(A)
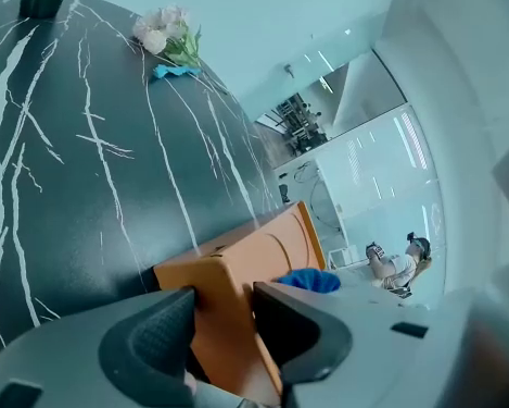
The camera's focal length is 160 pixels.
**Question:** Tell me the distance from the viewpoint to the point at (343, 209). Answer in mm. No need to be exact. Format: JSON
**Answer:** {"estimate_mm": 2450}

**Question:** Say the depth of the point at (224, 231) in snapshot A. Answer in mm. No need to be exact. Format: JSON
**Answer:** {"estimate_mm": 214}

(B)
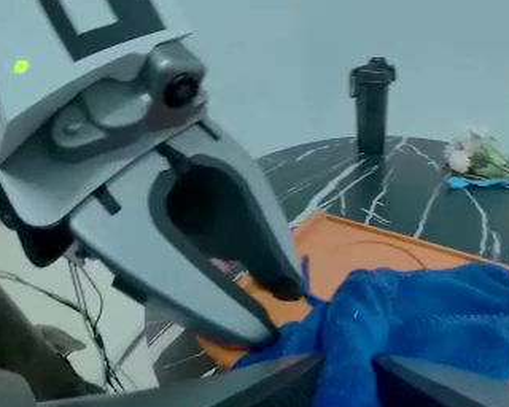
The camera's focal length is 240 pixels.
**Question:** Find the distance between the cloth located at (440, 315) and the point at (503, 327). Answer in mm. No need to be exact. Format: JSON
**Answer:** {"estimate_mm": 38}

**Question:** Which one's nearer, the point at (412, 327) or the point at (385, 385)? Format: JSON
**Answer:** {"estimate": "point at (385, 385)"}

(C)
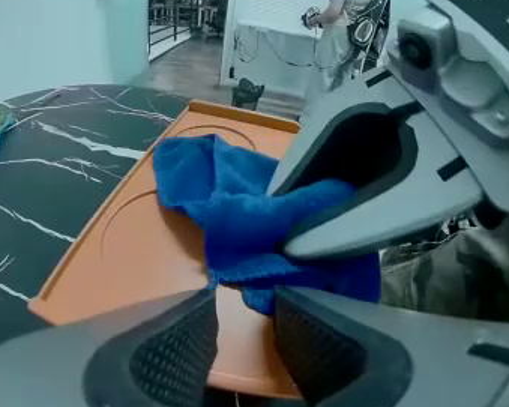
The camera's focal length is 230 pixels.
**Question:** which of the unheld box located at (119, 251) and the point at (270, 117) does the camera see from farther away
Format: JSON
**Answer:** {"estimate": "point at (270, 117)"}

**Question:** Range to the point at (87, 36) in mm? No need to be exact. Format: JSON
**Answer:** {"estimate_mm": 1118}

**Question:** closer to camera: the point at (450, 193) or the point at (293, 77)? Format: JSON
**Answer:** {"estimate": "point at (450, 193)"}

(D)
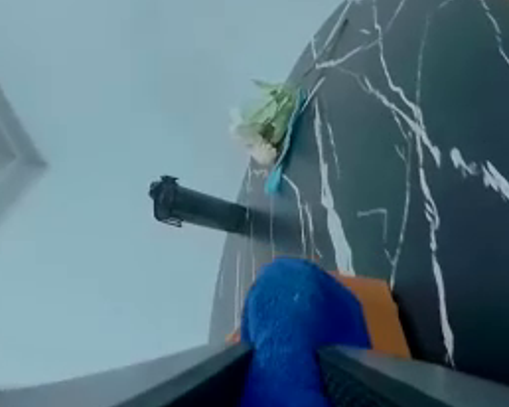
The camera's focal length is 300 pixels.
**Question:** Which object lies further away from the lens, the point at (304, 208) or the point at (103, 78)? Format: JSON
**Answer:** {"estimate": "point at (103, 78)"}

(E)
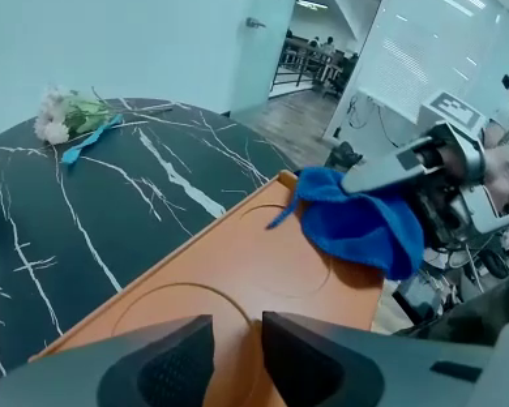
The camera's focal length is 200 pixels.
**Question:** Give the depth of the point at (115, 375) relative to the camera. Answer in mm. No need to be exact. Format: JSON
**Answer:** {"estimate_mm": 36}

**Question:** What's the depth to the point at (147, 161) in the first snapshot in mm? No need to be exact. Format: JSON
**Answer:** {"estimate_mm": 146}

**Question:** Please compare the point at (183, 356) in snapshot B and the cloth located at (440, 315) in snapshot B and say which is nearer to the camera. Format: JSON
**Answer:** {"estimate": "cloth located at (440, 315) in snapshot B"}

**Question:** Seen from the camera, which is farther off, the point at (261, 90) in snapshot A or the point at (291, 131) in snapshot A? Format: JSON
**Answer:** {"estimate": "point at (291, 131) in snapshot A"}

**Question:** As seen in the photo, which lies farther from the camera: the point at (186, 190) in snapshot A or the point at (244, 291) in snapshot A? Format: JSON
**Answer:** {"estimate": "point at (186, 190) in snapshot A"}

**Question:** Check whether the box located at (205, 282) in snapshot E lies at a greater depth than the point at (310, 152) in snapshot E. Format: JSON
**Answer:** {"estimate": false}

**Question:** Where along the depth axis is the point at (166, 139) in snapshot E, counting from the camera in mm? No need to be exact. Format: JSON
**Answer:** {"estimate_mm": 340}

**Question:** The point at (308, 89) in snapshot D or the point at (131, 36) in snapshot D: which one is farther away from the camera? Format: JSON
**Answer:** {"estimate": "point at (131, 36) in snapshot D"}

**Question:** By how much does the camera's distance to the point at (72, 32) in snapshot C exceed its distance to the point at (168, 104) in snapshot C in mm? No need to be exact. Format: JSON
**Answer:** {"estimate_mm": 573}

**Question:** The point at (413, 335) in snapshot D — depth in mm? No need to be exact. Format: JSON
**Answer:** {"estimate_mm": 141}

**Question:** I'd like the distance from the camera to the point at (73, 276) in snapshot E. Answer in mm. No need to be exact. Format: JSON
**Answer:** {"estimate_mm": 141}

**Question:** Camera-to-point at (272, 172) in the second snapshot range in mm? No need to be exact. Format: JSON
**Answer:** {"estimate_mm": 532}

